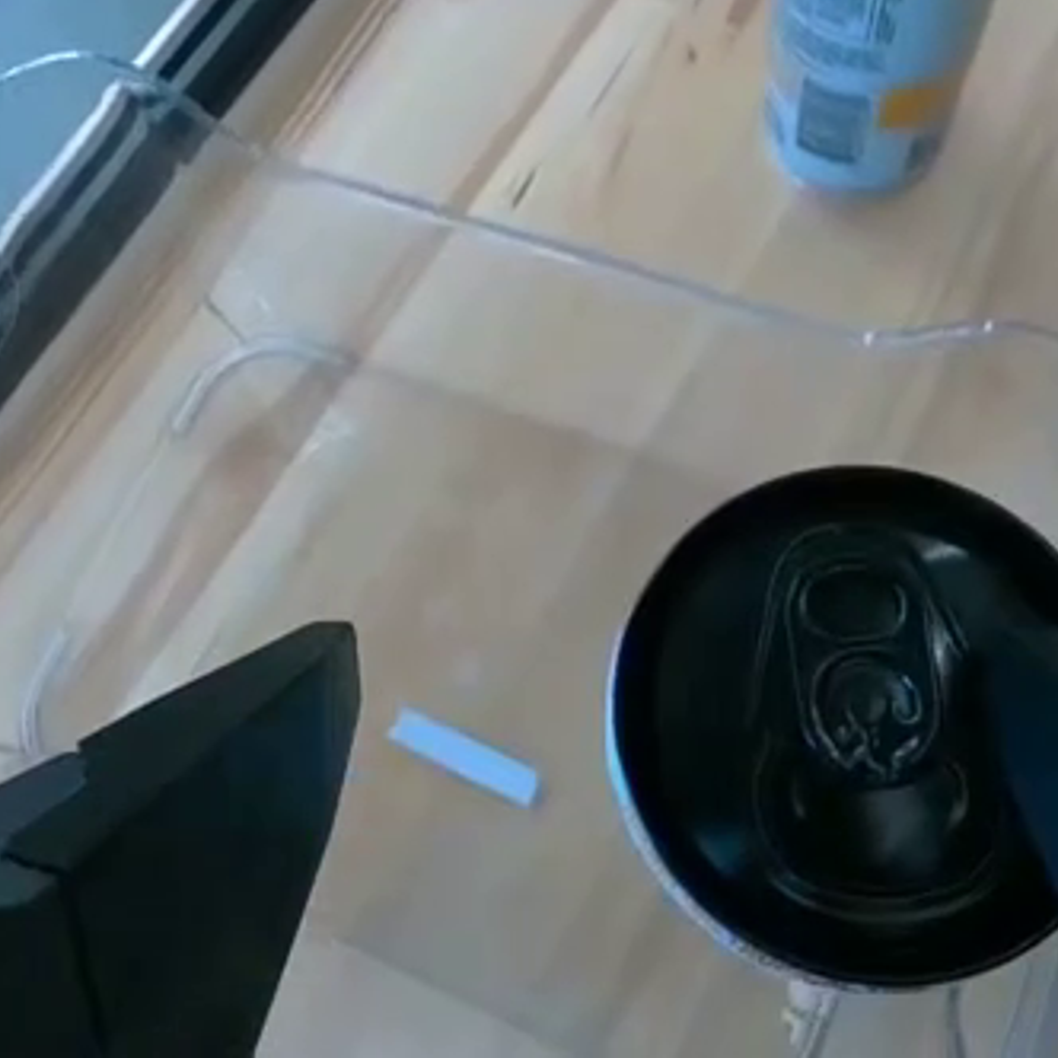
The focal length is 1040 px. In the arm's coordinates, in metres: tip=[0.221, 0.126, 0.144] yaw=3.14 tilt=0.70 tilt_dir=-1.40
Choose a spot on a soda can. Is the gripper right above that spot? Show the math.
Soda can: at (862, 721)
Spot straight below the gripper: (688, 673)
Gap right in the image ≈ 0.018 m
Gap up in the image ≈ -0.005 m
Image right, in the arm's axes = (cos(yaw), sin(yaw)) = (cos(3.14), sin(3.14)) = (-1.000, 0.002)
Image up, in the arm's axes = (-sin(yaw), cos(yaw)) = (-0.002, -1.000)
Move = gap right × image right + gap up × image up = 0.018 × (-1.000, 0.002) + (-0.005) × (-0.002, -1.000) = (-0.018, 0.005) m
Goal = tip + move = (0.221, 0.126) + (-0.018, 0.005) = (0.203, 0.131) m
Length of the move = √((-0.018)² + 0.005²) = 0.019 m
Lined up (within 0.02 m)? 0.019 < 0.02, so yes
